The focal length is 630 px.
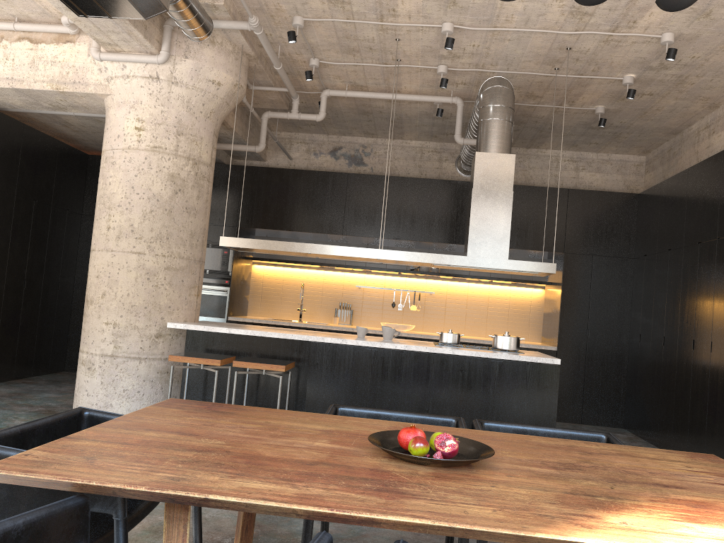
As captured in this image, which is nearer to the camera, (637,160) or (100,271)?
(100,271)

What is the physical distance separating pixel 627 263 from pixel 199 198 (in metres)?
5.41

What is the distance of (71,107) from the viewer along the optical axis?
643cm

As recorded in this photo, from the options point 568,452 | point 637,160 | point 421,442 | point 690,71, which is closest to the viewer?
point 421,442

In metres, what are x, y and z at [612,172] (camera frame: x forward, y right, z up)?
(9.17, 3.66, 1.44)

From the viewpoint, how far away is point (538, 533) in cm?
149

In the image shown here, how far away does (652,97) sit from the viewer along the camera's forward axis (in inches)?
269

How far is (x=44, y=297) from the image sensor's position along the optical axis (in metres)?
7.97

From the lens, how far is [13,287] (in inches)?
289

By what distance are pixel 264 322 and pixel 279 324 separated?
205 millimetres

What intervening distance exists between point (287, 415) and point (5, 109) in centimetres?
617

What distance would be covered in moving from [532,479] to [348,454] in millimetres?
597

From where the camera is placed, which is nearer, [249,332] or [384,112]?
[249,332]

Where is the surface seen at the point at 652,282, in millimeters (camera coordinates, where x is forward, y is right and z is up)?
(7384, 3426, -129)

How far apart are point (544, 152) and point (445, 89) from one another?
9.07ft

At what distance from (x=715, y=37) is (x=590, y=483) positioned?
484cm

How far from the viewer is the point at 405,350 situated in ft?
18.2

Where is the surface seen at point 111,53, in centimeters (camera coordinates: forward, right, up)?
(550, -220, 192)

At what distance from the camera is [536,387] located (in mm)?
5391

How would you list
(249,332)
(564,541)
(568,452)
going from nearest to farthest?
(564,541), (568,452), (249,332)

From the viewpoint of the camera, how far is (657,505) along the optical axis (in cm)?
182

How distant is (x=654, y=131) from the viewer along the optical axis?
797 cm

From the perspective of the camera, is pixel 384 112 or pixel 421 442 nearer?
pixel 421 442
